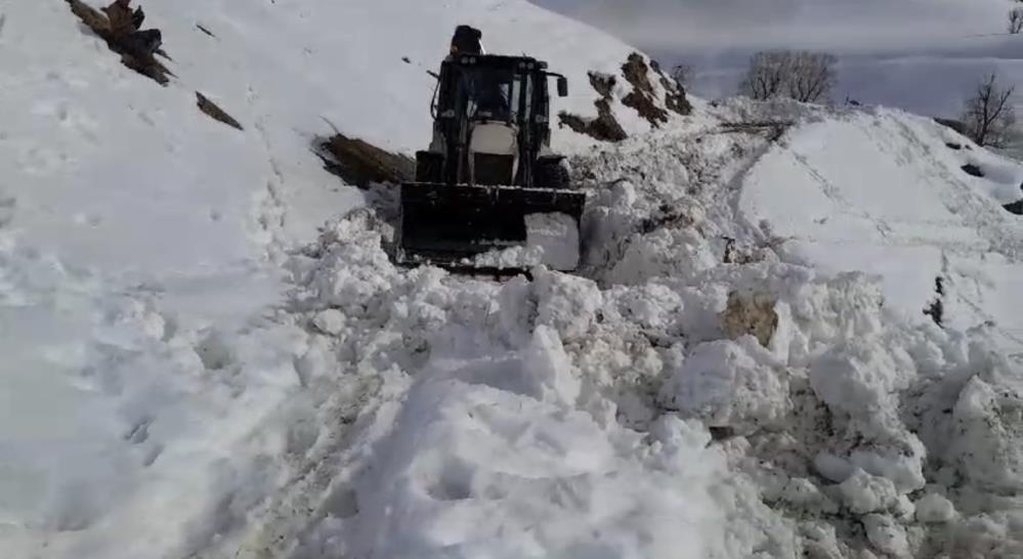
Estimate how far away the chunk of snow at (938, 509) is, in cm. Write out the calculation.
Endpoints: (915, 511), (956, 512)
Physical size ≈ 21.0 cm
Size in pixels = sqrt((956 - 915)^2 + (512 - 511)^2) = 41 px
Focal length ≈ 860 px
Depth = focal length * physical size / size in pixels = 860 * 21.0 / 41 = 440.5 cm
